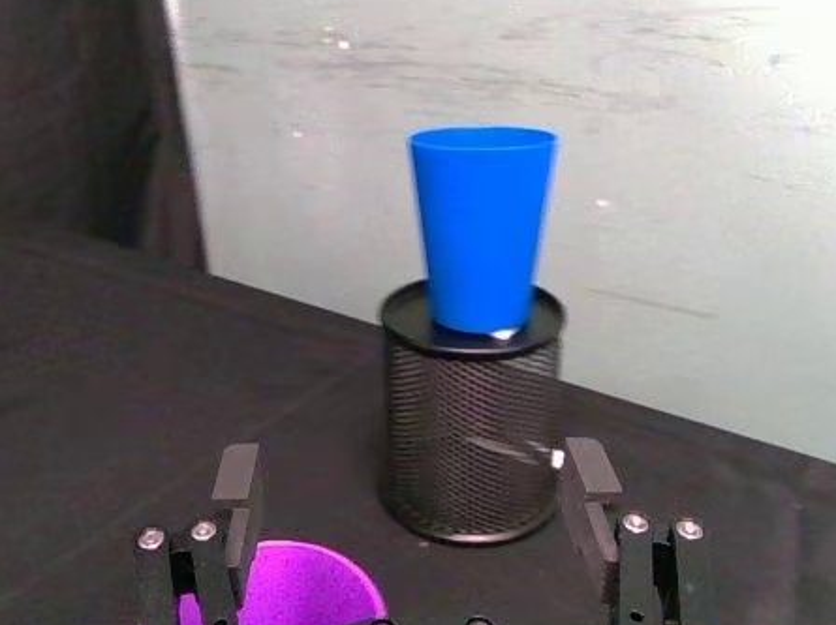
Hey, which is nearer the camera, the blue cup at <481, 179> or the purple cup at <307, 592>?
The purple cup.
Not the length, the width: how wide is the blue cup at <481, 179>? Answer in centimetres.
About 4.9 cm.
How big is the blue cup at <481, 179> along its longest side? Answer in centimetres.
About 9.6 cm.
